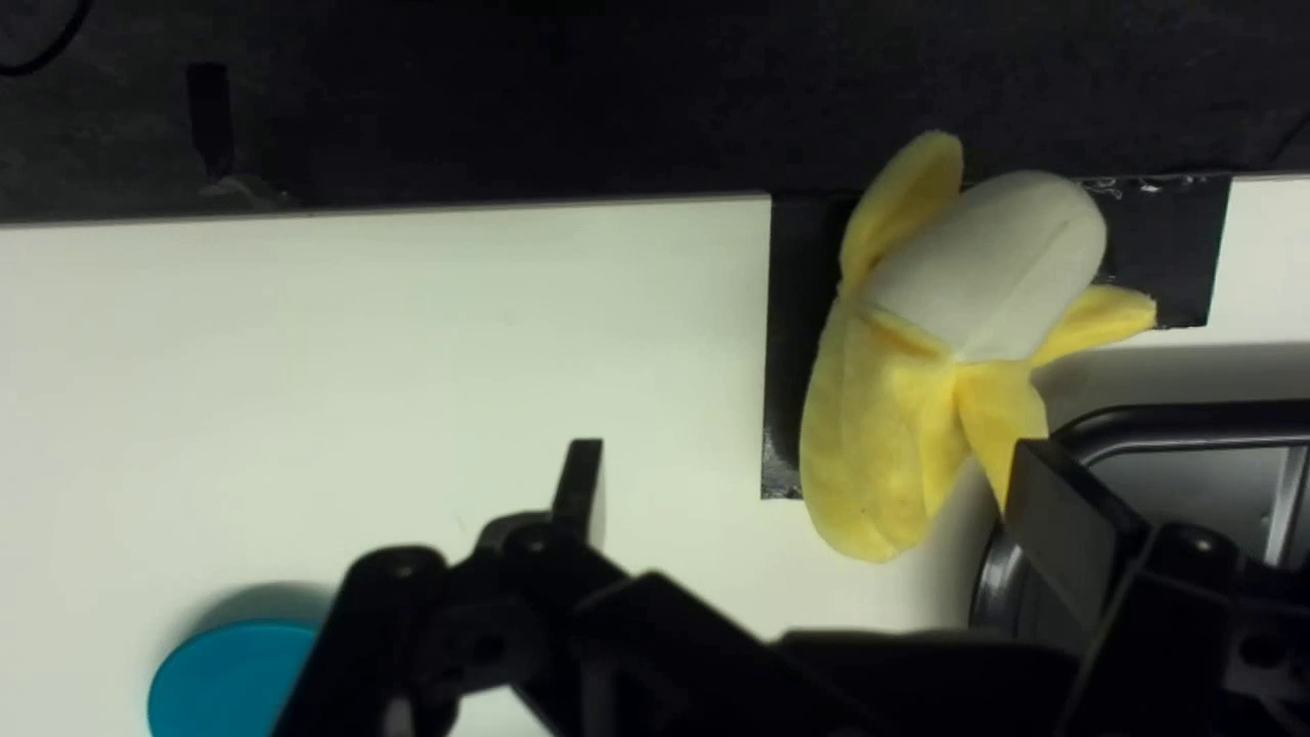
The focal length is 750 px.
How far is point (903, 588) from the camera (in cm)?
29.2
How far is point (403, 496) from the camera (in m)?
0.274
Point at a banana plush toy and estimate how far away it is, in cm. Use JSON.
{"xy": [966, 305], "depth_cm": 18.9}
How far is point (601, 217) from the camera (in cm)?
24.6
